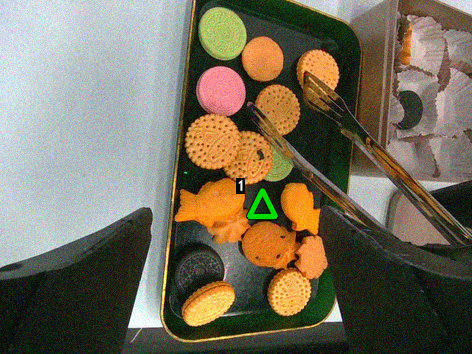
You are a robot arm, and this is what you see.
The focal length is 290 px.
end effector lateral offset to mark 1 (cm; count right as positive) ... 2.6
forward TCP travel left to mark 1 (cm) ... 8.2
